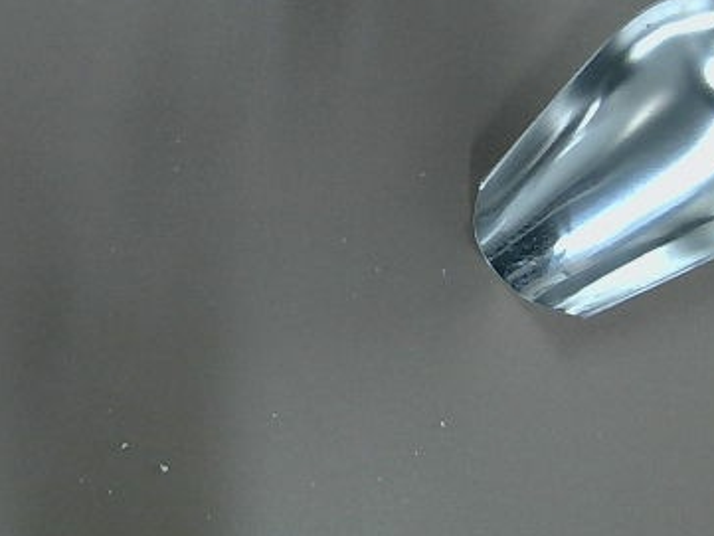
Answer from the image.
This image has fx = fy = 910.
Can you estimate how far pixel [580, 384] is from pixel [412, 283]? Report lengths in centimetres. 8.2 centimetres.
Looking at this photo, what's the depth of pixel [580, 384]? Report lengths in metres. 0.398 metres.
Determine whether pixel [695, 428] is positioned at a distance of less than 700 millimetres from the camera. Yes.
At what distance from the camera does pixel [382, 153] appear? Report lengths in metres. 0.393 metres.
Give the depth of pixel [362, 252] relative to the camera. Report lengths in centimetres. 39.2 centimetres.
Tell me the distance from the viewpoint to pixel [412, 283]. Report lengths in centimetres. 39.3 centimetres.
